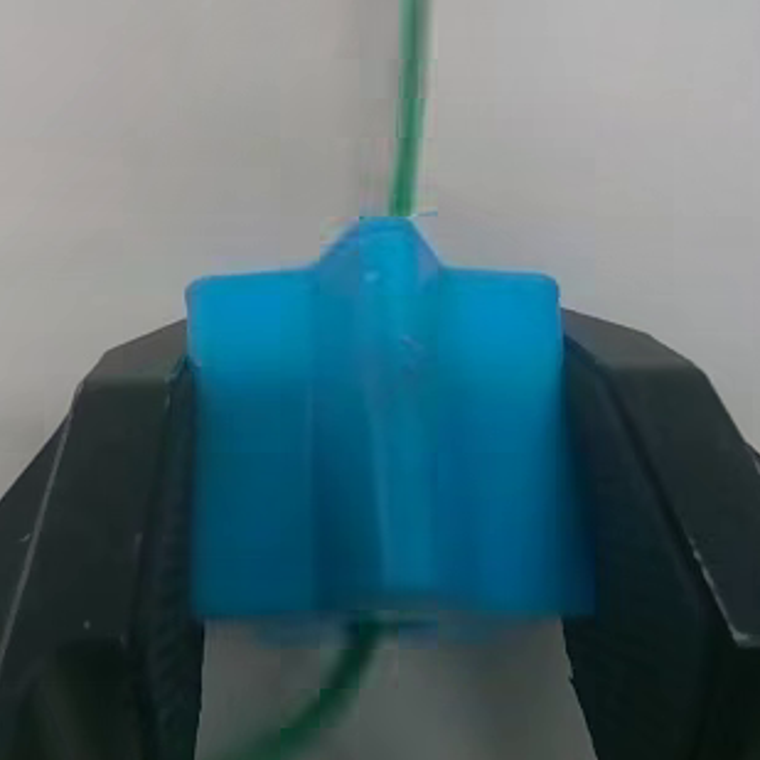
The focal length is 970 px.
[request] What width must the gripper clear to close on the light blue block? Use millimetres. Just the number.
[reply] 30
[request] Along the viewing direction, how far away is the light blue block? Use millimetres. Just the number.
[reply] 74
